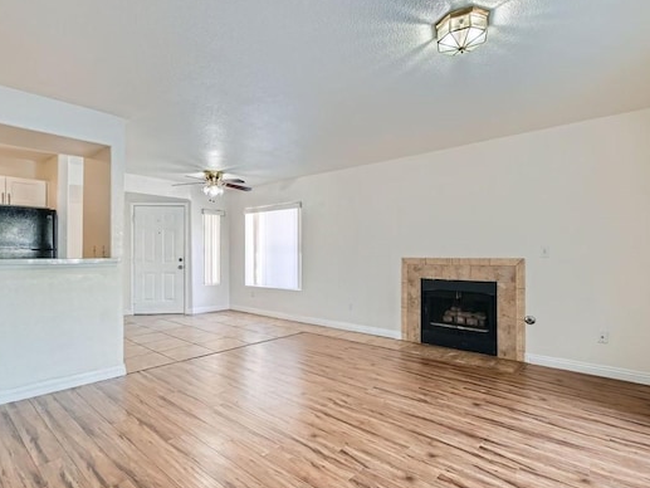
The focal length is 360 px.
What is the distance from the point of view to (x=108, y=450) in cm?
212

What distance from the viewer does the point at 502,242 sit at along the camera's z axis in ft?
14.5

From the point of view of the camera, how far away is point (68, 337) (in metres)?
3.15

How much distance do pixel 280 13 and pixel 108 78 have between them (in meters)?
1.55

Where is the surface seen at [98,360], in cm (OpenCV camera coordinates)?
(-221, 113, 334)

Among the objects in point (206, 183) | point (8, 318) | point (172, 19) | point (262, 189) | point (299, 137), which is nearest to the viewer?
point (172, 19)

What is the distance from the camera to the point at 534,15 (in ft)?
7.08

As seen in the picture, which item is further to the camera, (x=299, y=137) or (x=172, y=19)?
(x=299, y=137)

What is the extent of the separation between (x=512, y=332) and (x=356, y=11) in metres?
3.81

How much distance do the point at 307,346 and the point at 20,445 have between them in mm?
3116

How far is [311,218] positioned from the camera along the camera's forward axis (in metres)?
6.29

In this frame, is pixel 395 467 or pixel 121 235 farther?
pixel 121 235

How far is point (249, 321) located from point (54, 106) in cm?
438

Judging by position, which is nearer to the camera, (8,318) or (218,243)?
(8,318)

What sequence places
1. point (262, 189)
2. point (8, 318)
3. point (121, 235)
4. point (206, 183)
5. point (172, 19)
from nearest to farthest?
point (172, 19)
point (8, 318)
point (121, 235)
point (206, 183)
point (262, 189)

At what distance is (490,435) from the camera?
2498 millimetres

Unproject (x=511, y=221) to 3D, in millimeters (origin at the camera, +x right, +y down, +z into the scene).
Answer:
(2132, -249, 4369)

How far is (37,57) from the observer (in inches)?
92.4

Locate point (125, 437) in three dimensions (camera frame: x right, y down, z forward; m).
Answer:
(-1.35, 1.30, 2.30)

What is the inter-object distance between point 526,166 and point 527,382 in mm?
2322

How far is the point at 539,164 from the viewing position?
4.18 metres

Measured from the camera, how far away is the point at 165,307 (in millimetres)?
7080

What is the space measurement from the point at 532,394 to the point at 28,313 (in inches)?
174
